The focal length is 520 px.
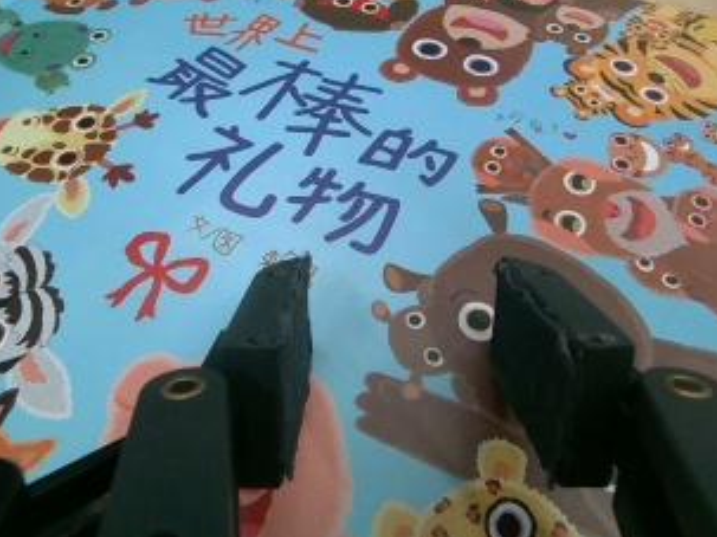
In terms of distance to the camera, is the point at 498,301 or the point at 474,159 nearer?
the point at 498,301

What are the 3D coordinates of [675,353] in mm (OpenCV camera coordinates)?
(68, 18, 110)

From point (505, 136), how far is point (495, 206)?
28 millimetres

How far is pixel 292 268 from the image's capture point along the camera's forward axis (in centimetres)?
9.3

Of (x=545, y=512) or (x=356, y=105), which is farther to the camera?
(x=356, y=105)

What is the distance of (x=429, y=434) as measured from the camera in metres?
0.101

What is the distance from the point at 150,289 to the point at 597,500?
0.103m

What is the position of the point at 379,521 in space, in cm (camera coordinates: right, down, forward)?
(0.4, 4.6, 9.2)

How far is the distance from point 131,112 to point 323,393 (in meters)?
0.107

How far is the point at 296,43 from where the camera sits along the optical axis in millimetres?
174

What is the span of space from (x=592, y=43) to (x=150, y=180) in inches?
5.89

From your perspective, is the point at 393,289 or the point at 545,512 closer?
the point at 545,512

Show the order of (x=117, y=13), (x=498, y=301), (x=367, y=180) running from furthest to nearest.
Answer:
(x=117, y=13) → (x=367, y=180) → (x=498, y=301)

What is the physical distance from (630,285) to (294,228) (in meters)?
0.082

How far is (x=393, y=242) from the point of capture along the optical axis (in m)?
0.127

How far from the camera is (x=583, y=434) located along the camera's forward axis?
6.8 cm

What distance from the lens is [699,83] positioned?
0.527ft

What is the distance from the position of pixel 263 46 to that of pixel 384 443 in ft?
0.448

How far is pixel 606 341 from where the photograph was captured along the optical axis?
0.067 metres

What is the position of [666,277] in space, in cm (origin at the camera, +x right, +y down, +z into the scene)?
(7.3, 0.2, 12.1)

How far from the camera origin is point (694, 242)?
0.126 m

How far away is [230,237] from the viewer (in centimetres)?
12.8

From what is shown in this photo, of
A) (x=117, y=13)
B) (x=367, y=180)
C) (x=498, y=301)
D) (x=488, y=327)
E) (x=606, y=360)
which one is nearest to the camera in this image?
(x=606, y=360)
